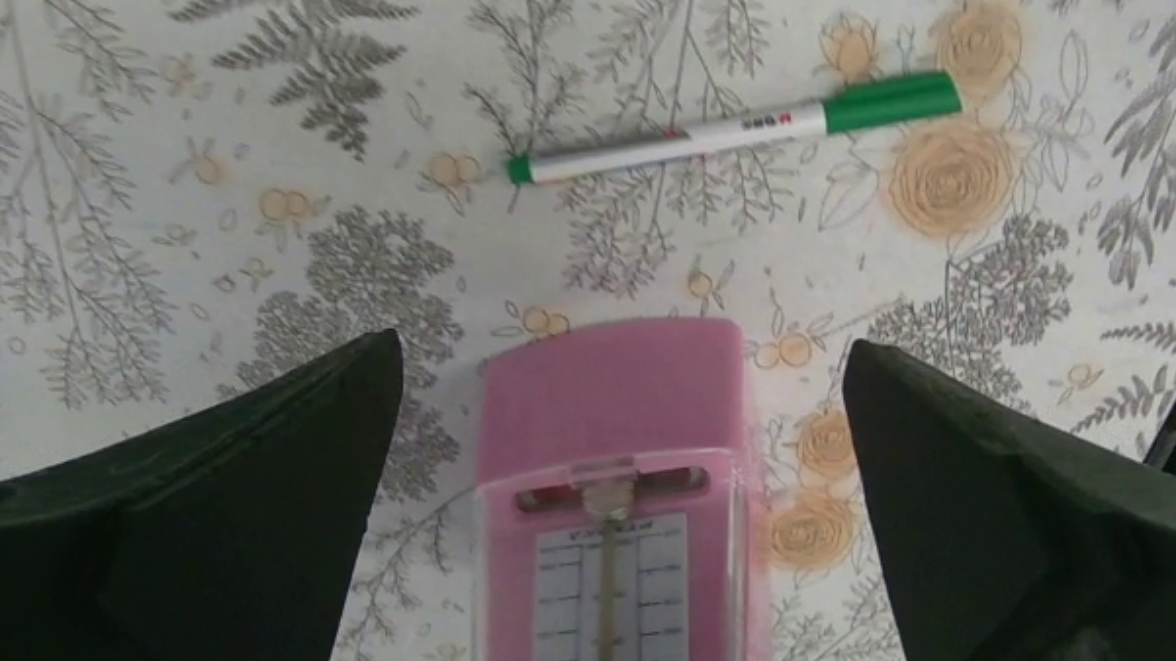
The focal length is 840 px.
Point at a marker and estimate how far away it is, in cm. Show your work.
Position in the image: (916, 96)
Edges: (507, 170), (954, 89)
Size in pixels = sqrt((954 - 507)^2 + (170 - 89)^2) = 454 px
Real size: about 13.9 cm
Depth = focal length * real size / size in pixels = 840 * 13.9 / 454 = 25.7 cm
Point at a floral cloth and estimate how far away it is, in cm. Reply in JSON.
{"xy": [208, 8], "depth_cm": 25.8}
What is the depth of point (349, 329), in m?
0.299
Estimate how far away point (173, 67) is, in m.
0.265
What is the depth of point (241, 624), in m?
0.095
